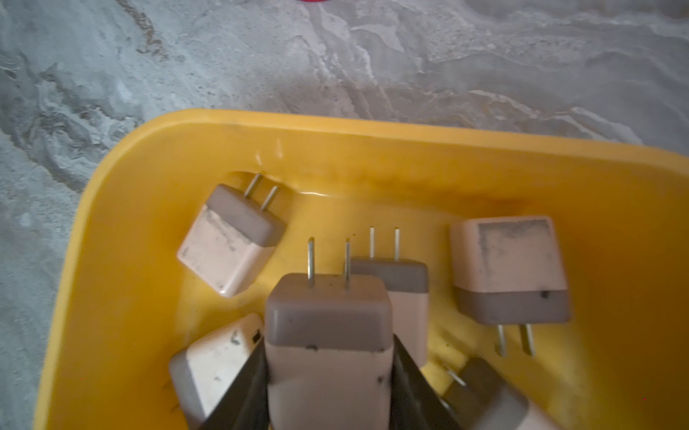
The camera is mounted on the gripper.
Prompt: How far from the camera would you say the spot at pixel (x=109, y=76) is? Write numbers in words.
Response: eighteen centimetres

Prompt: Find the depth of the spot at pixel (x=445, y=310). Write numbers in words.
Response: thirteen centimetres

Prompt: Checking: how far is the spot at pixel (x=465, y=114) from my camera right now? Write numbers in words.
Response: fifteen centimetres

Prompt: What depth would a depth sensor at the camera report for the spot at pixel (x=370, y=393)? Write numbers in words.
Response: seven centimetres

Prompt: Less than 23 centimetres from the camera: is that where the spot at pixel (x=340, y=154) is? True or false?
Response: true

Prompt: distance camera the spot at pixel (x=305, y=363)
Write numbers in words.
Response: seven centimetres

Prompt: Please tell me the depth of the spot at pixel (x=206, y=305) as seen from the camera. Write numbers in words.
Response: fifteen centimetres

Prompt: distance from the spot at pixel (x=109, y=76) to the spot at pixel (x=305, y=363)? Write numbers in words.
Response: twenty-four centimetres

